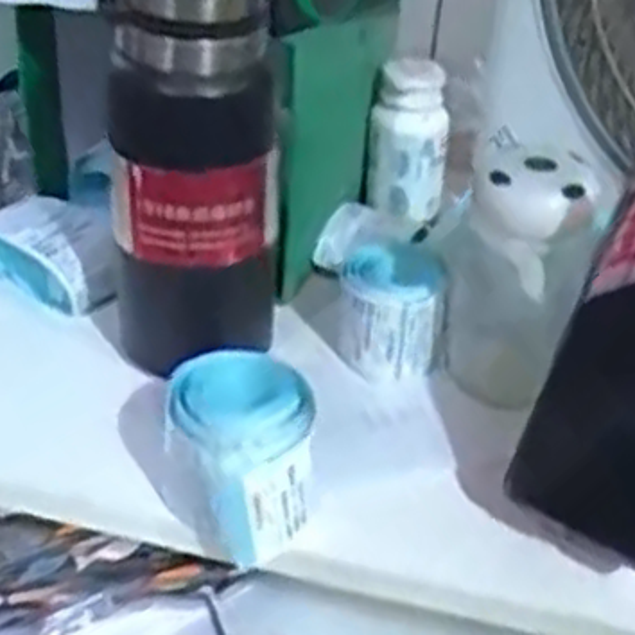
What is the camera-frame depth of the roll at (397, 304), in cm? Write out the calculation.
Opposite edges: (391, 242), (391, 381)
Real span parallel to the image plane ~ 7.7 cm
Span in the image = 381 - 242 = 139 px
Focal length ~ 1120 px
Distance from the camera = focal length * real span / span in the image = 1120 * 7.7 / 139 = 62.0 cm
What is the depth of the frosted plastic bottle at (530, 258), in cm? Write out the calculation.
Opposite edges: (565, 151), (469, 395)
Real span parallel to the image plane ~ 13.8 cm
Span in the image = sqrt((565 - 469)**2 + (395 - 151)**2) = 262 px
Distance from the camera = focal length * real span / span in the image = 1120 * 13.8 / 262 = 59.0 cm
